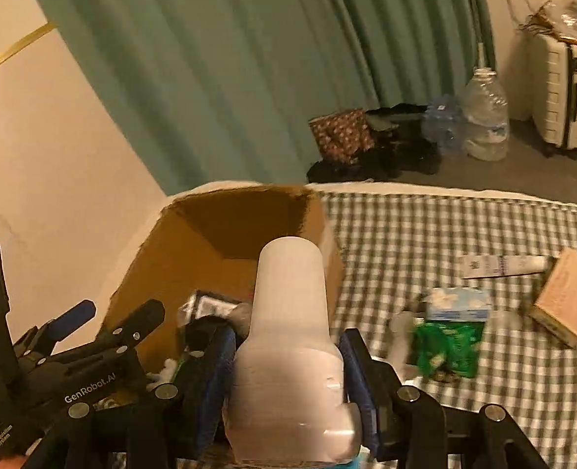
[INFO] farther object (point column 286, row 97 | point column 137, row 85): Point column 286, row 97
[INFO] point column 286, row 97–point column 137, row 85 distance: 71.1 centimeters
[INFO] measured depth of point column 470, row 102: 115.5 centimeters
